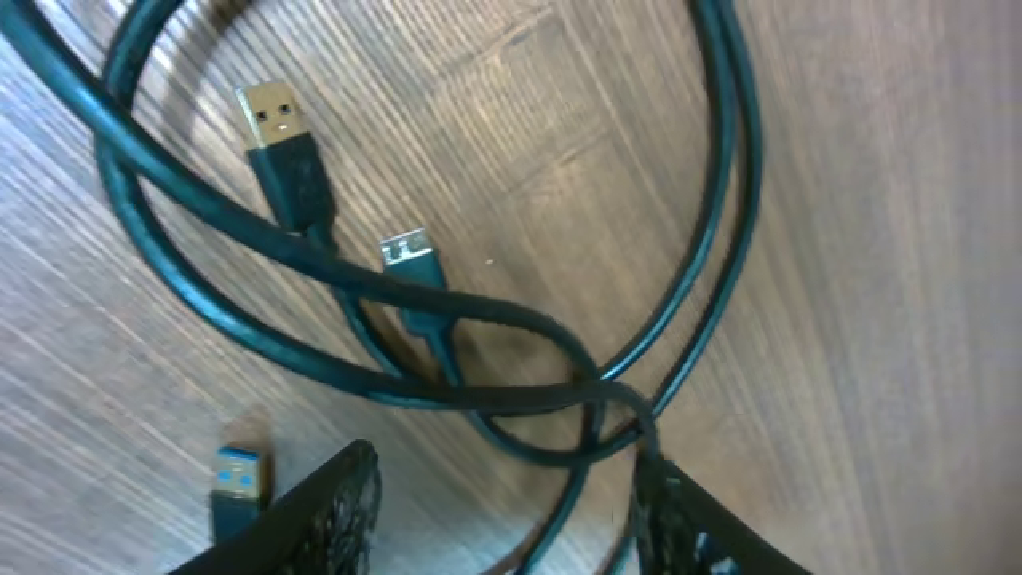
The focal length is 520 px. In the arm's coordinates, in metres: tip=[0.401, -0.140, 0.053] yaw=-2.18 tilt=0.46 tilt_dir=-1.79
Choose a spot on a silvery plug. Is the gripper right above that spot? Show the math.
Silvery plug: at (411, 257)
Where the gripper would land: (420, 350)
Error right in the picture ≈ -0.002 m
Error up in the picture ≈ 0.029 m
Picture right, in the arm's axes = (cos(yaw), sin(yaw)) = (cos(-2.18), sin(-2.18)) = (-0.572, -0.820)
Picture up, in the arm's axes = (-sin(yaw), cos(yaw)) = (0.820, -0.572)
Move = error right * picture right + error up * picture up = -0.002 * (-0.572, -0.820) + 0.029 * (0.820, -0.572) = (0.025, -0.015) m
Target = tip + move = (0.401, -0.140) + (0.025, -0.015) = (0.426, -0.155) m
Distance to move = sqrt(0.025^2 + (-0.015)^2) = 0.029 m
Lined up (within 0.02 m)? 0.029 >= 0.02, so no
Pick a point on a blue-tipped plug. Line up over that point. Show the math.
Blue-tipped plug: at (237, 483)
Where the gripper would land: (420, 350)
Error right in the picture ≈ -0.051 m
Error up in the picture ≈ -0.031 m
Picture right, in the arm's axes = (cos(yaw), sin(yaw)) = (cos(-2.18), sin(-2.18)) = (-0.572, -0.820)
Picture up, in the arm's axes = (-sin(yaw), cos(yaw)) = (0.820, -0.572)
Move = error right * picture right + error up * picture up = -0.051 * (-0.572, -0.820) + (-0.031) * (0.820, -0.572) = (0.004, 0.060) m
Target = tip + move = (0.401, -0.140) + (0.004, 0.060) = (0.405, -0.080) m
Distance to move = sqrt(0.004^2 + 0.060^2) = 0.060 m
Lined up before the move (within 0.02 m)? 0.060 >= 0.02, so no
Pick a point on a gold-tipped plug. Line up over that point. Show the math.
Gold-tipped plug: at (275, 131)
Where the gripper would land: (420, 350)
Error right in the picture ≈ -0.032 m
Error up in the picture ≈ 0.061 m
Picture right, in the arm's axes = (cos(yaw), sin(yaw)) = (cos(-2.18), sin(-2.18)) = (-0.572, -0.820)
Picture up, in the arm's axes = (-sin(yaw), cos(yaw)) = (0.820, -0.572)
Move = error right * picture right + error up * picture up = -0.032 * (-0.572, -0.820) + 0.061 * (0.820, -0.572) = (0.068, -0.009) m
Target = tip + move = (0.401, -0.140) + (0.068, -0.009) = (0.469, -0.149) m
Distance to move = sqrt(0.068^2 + (-0.009)^2) = 0.069 m
Lined up before the move (within 0.02 m)? 0.069 >= 0.02, so no
